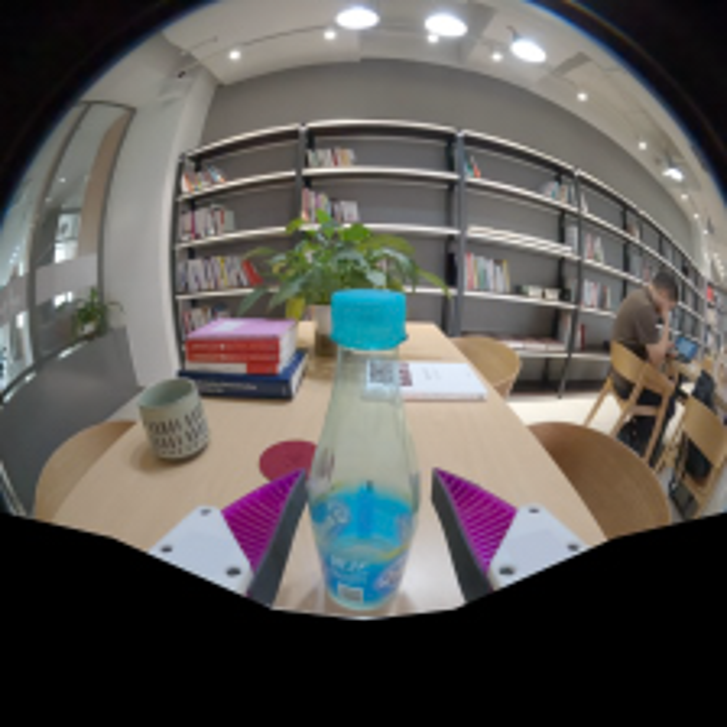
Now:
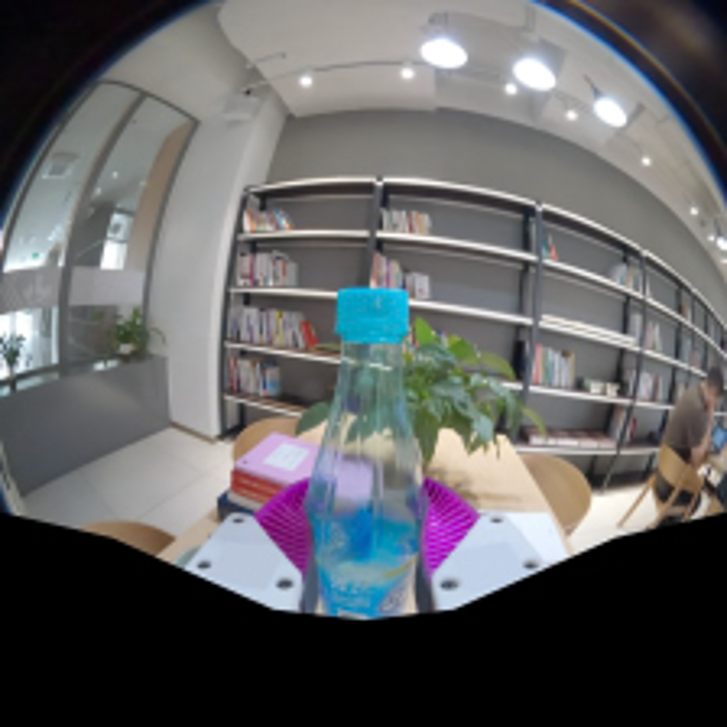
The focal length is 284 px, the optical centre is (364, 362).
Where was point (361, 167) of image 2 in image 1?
[287, 117]
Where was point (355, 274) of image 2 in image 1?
[287, 210]
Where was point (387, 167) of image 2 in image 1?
[312, 114]
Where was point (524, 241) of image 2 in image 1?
[448, 164]
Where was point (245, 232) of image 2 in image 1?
[183, 193]
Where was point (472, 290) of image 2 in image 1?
[399, 211]
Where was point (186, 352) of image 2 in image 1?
[143, 315]
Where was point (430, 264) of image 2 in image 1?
[356, 192]
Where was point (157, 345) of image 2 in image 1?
[116, 316]
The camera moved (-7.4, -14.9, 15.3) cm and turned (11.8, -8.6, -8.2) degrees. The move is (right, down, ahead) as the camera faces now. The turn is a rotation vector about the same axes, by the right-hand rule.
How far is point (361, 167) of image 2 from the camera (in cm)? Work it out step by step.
In image 1: (287, 117)
Lens distortion: too large to triangulate
Depth by eye ≈ 191.0 cm
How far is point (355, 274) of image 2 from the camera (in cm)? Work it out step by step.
In image 1: (287, 210)
Lens distortion: too large to triangulate
Depth by eye ≈ 200.7 cm
